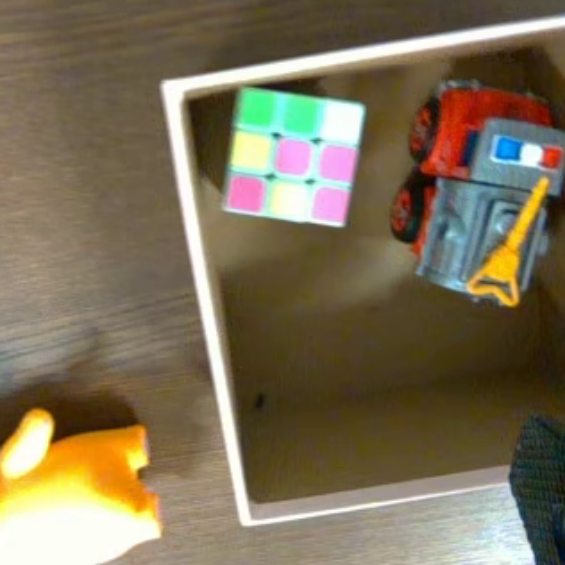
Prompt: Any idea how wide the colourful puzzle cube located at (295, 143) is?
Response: 5.7 cm, roughly.

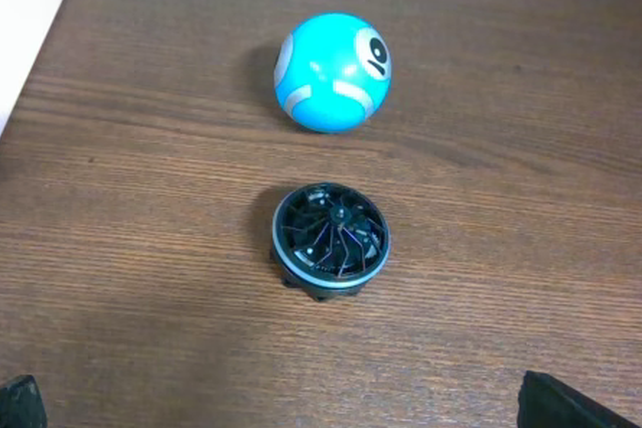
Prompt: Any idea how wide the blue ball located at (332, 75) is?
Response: 5.7 cm, roughly.

